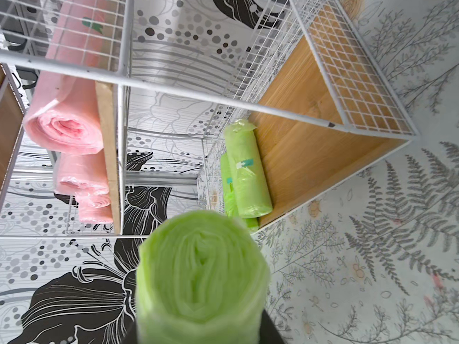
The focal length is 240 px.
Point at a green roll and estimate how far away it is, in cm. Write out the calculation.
Position in the image: (252, 196)
Opposite edges: (236, 120), (256, 217)
Apparent size = √((256 - 236)² + (217 - 120)²) = 99 px
True size ≈ 16.0 cm
Depth = focal length · true size / apparent size = 240 · 16.0 / 99 = 38.8 cm
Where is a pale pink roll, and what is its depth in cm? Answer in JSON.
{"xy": [62, 121], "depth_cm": 17.2}
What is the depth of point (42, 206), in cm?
67.6
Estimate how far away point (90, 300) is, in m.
0.603
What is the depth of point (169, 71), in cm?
50.2
